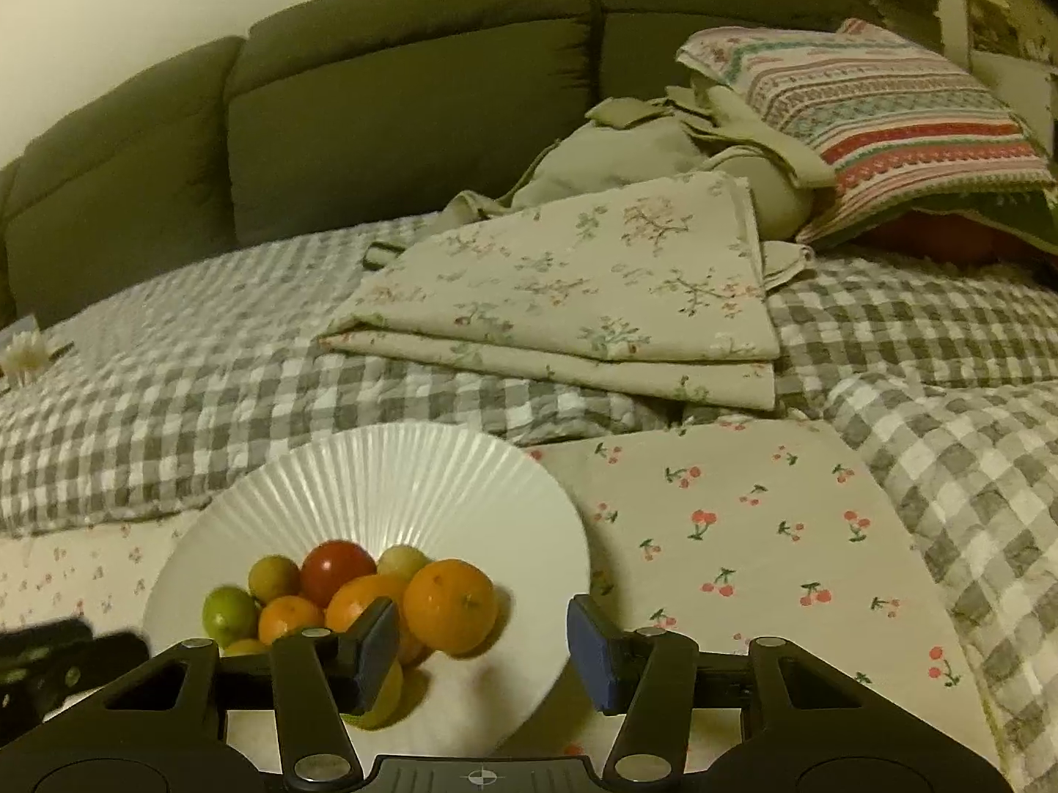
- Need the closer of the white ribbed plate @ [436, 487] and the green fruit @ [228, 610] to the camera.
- The green fruit is closest.
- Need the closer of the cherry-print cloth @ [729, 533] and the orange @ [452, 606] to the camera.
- The orange is closest.
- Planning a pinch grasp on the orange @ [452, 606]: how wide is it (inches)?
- Around 1.5 in, I'd say.
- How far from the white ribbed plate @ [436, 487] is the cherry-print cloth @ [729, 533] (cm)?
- That's roughly 14.7 cm.
